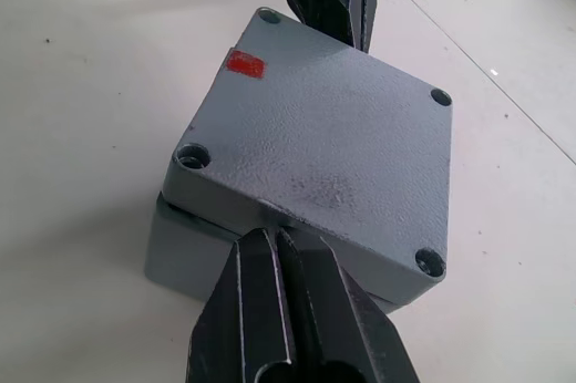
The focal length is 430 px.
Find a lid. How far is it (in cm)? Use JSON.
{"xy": [322, 153], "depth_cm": 10.7}
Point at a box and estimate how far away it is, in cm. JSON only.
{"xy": [185, 249], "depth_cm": 11.8}
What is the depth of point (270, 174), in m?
0.099
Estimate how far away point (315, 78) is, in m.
0.123
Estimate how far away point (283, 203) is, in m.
0.096
